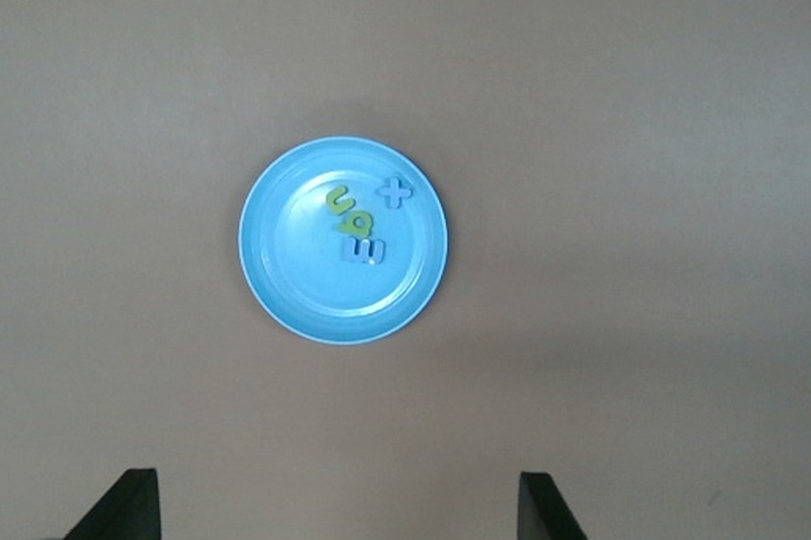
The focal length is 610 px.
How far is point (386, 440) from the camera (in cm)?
64.0
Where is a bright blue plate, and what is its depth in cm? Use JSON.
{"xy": [342, 229], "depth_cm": 60.2}
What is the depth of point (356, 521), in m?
0.655
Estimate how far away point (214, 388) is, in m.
0.636
